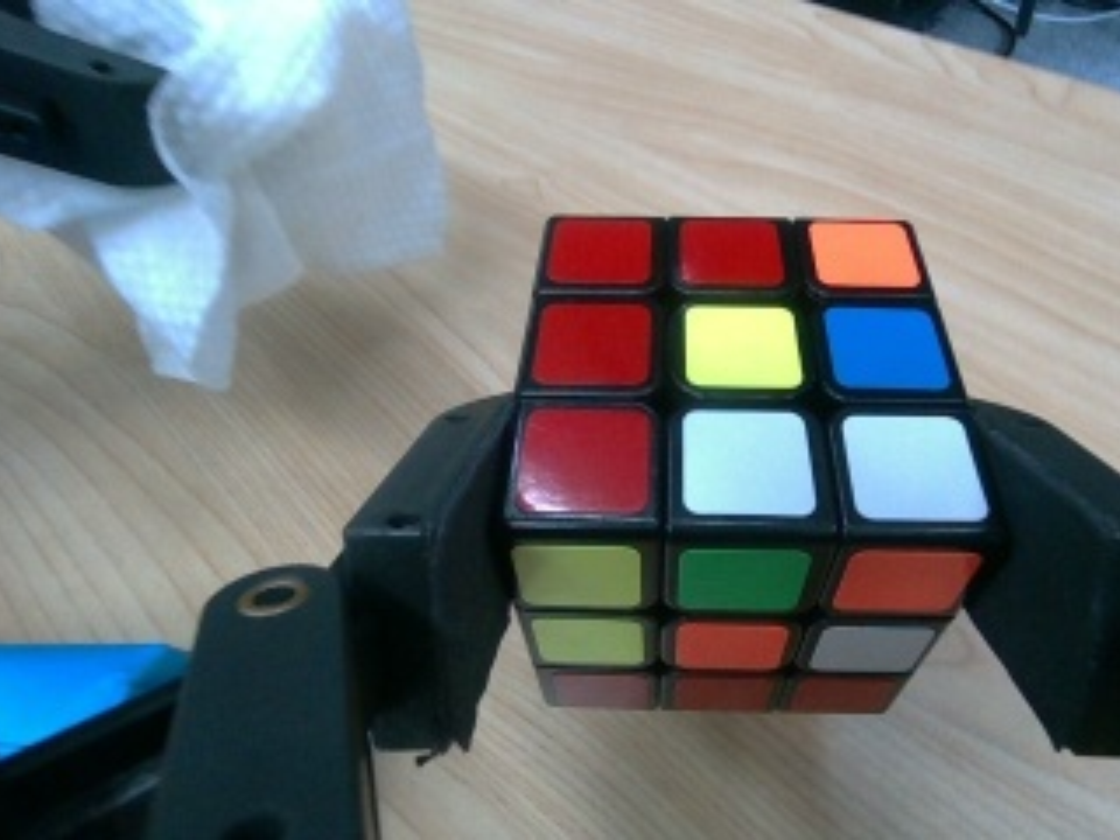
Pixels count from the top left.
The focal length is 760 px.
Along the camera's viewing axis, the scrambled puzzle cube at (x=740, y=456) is 7.7cm out.
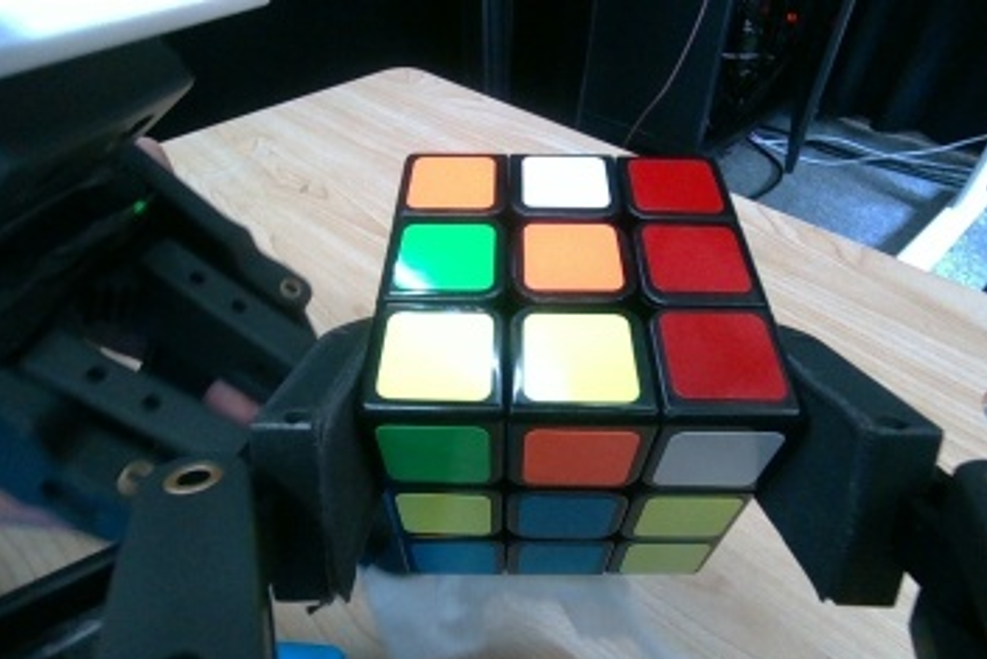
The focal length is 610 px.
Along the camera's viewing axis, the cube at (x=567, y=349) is 7.5cm out.
